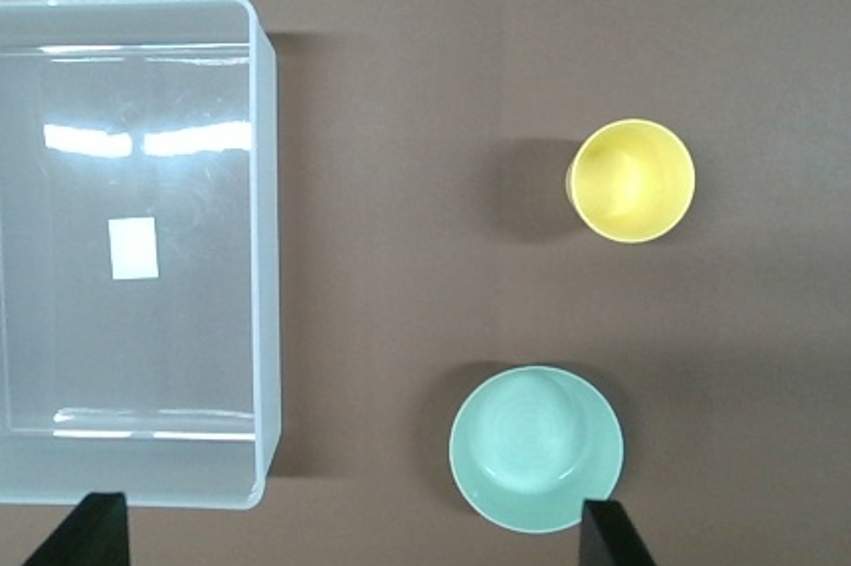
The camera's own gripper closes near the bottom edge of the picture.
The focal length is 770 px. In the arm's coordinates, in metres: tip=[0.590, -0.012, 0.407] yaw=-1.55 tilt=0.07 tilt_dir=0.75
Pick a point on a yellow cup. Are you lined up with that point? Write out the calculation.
Yellow cup: at (632, 175)
Going straight down, the gripper lands at: (415, 313)
Error right in the image: about 0.158 m
Error up in the image: about 0.100 m
Image right, in the arm's axes = (cos(yaw), sin(yaw)) = (cos(-1.55), sin(-1.55)) = (0.021, -1.000)
Image up, in the arm's axes = (-sin(yaw), cos(yaw)) = (1.000, 0.021)
Move = error right * image right + error up * image up = 0.158 * (0.021, -1.000) + 0.100 * (1.000, 0.021) = (0.103, -0.156) m
New position = tip + move = (0.590, -0.012) + (0.103, -0.156) = (0.693, -0.168) m
Distance to move = sqrt(0.103^2 + (-0.156)^2) = 0.187 m
Lined up (within 0.02 m)? 0.187 >= 0.02, so no
